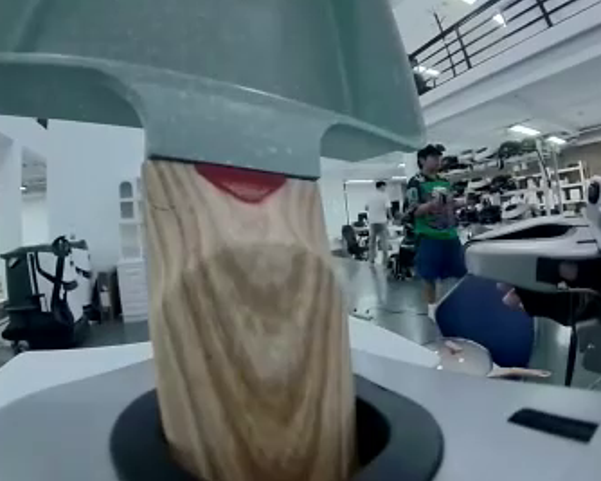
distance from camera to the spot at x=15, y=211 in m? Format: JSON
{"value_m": 2.13}
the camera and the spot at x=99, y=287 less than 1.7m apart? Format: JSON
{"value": false}
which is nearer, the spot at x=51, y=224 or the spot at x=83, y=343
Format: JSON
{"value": "spot at x=83, y=343"}
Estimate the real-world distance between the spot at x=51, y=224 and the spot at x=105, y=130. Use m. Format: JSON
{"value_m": 1.57}
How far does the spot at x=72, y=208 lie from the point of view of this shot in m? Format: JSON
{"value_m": 2.96}
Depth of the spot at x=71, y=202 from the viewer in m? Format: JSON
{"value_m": 2.95}
